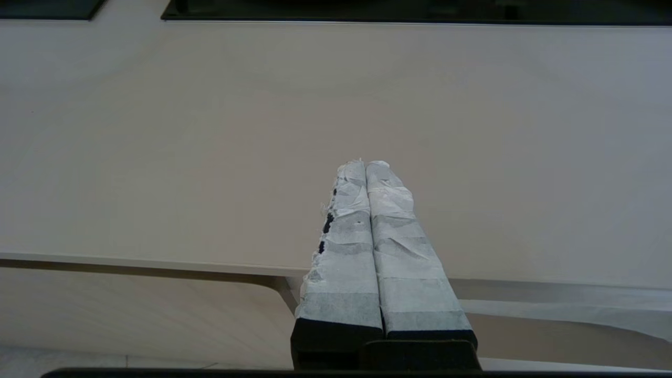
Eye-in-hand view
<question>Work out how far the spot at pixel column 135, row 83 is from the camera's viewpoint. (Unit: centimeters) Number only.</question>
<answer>33.7</answer>
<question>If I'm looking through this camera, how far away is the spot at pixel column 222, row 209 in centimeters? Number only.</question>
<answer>25.5</answer>
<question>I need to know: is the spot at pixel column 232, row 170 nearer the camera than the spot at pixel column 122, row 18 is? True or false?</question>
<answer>true</answer>
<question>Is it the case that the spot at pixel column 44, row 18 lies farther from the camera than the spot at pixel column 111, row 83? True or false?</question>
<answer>true</answer>
